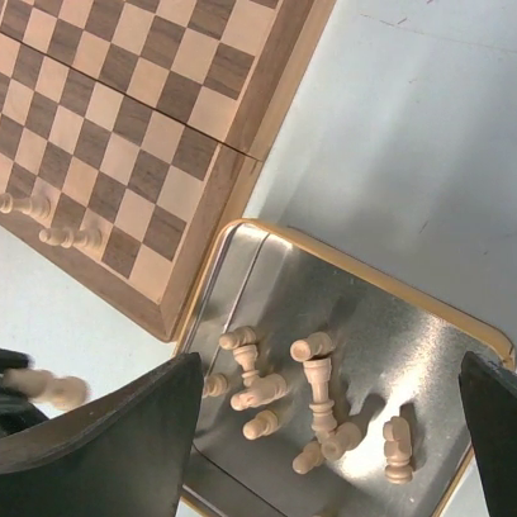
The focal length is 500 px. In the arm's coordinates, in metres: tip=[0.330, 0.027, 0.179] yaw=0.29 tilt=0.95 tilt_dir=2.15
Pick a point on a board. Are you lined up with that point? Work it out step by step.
Board: at (121, 170)
Going straight down, the gripper lands at: (430, 335)
Gap right in the image ≈ -0.219 m
Gap up in the image ≈ 0.117 m
Image right, in the arm's axes = (cos(yaw), sin(yaw)) = (cos(0.29), sin(0.29)) = (0.958, 0.286)
Image up, in the arm's axes = (-sin(yaw), cos(yaw)) = (-0.286, 0.958)
Move = gap right × image right + gap up × image up = -0.219 × (0.958, 0.286) + 0.117 × (-0.286, 0.958) = (-0.243, 0.049) m
New position = tip + move = (0.330, 0.027) + (-0.243, 0.049) = (0.087, 0.076) m
Distance to move = √((-0.243)² + 0.049²) = 0.248 m
Lined up (within 0.02 m)? 0.248 ≥ 0.02, so no
